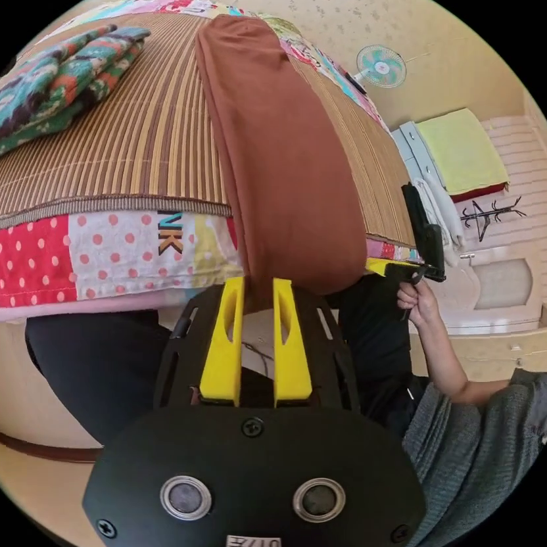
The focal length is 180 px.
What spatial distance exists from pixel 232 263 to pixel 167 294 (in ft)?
0.333

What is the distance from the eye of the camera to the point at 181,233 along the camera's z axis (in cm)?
20.0

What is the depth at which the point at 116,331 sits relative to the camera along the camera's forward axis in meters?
0.157

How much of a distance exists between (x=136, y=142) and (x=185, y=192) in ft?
0.335

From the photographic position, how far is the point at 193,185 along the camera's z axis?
20.3 centimetres

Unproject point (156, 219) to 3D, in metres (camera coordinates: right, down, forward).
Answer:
(-0.130, -0.063, 0.179)

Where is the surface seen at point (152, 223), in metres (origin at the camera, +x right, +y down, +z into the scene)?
(-0.134, -0.058, 0.177)

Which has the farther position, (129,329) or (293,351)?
(129,329)

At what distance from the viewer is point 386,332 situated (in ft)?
1.659

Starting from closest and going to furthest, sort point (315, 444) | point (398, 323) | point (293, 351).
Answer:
point (315, 444)
point (293, 351)
point (398, 323)

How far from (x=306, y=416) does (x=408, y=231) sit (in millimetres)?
1022

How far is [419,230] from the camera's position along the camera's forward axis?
815 millimetres

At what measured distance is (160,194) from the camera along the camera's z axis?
17.6 cm

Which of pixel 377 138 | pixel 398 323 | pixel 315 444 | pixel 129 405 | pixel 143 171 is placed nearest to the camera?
pixel 315 444

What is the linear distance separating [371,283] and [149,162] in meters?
0.672

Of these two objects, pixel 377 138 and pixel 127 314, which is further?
pixel 377 138

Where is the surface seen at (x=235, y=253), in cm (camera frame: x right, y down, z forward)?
(-5.2, -2.9, 25.5)

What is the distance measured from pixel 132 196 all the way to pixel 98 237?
57 mm

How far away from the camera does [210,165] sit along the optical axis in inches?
8.77

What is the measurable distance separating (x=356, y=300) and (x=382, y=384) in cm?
29.1

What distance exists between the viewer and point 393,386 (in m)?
0.362

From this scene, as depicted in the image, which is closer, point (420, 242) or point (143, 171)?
point (143, 171)

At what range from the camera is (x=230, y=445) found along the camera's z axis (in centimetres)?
3.8
